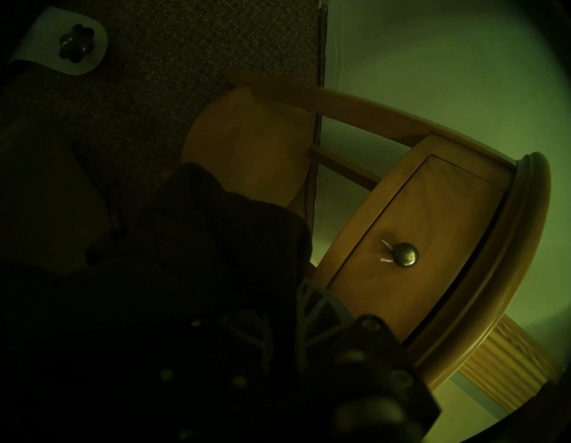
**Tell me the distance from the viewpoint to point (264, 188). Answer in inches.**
25.0 inches

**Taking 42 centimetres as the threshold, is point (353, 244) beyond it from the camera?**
No

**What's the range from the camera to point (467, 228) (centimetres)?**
15.0 centimetres

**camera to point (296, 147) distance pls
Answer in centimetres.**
63.4 centimetres

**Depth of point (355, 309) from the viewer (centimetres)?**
18.0 centimetres

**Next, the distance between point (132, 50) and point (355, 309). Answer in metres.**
0.583 metres

